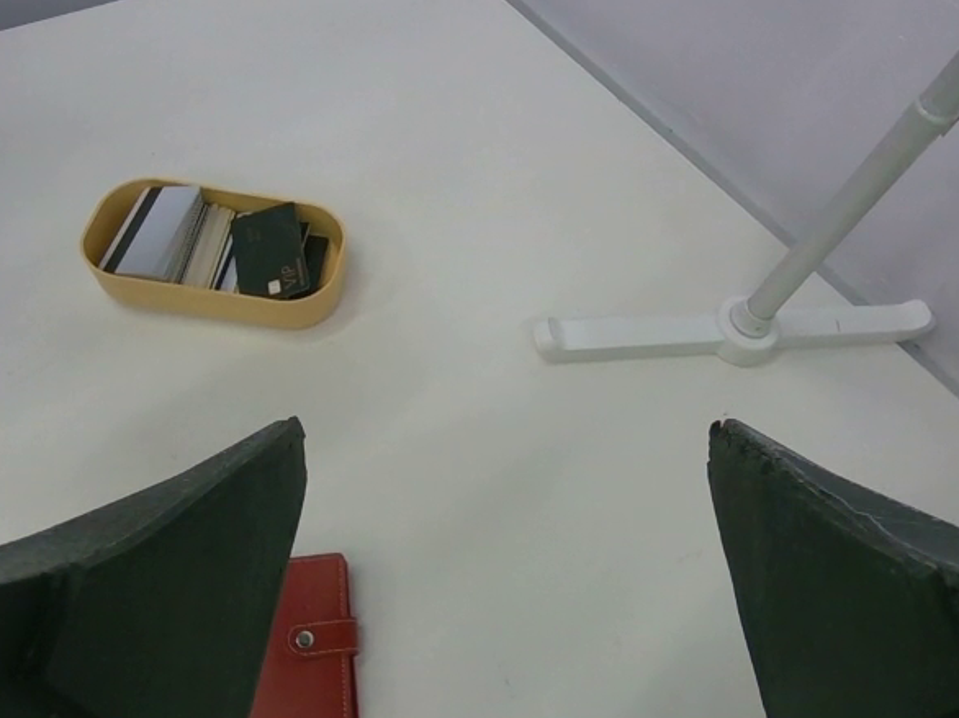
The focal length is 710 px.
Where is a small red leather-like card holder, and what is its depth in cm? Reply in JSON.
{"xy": [305, 689], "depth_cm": 40.5}
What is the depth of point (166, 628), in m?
0.090
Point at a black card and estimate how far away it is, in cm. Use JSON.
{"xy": [267, 239], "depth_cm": 54.9}
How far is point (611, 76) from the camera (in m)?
0.793
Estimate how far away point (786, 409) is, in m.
0.589
